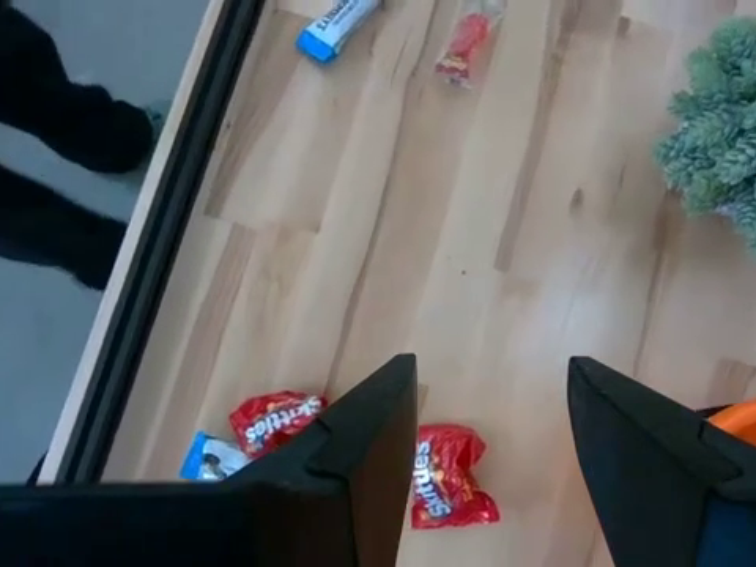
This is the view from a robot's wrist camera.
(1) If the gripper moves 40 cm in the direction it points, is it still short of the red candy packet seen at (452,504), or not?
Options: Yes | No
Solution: No
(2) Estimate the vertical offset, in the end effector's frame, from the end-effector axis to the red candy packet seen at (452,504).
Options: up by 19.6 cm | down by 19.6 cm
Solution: down by 19.6 cm
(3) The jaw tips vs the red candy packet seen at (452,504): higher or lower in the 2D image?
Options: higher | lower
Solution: higher
